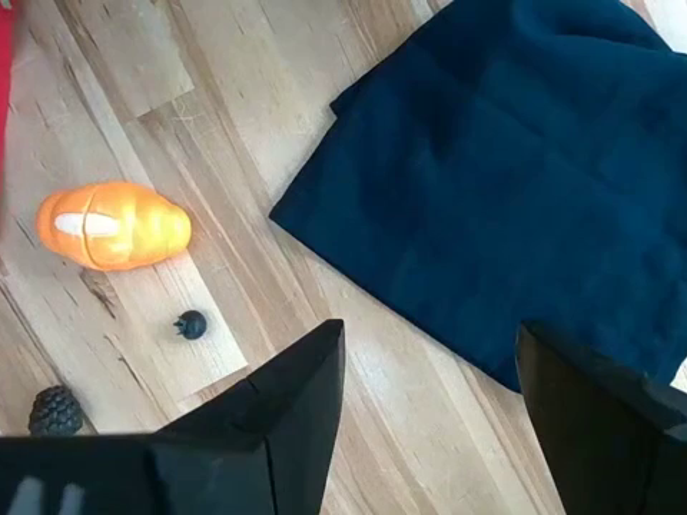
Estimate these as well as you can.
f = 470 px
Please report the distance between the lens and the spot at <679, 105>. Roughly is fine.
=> That's 0.21 m.
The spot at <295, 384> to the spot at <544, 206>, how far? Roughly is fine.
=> About 0.20 m apart.
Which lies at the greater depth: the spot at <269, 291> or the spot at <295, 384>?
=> That would be the spot at <269, 291>.
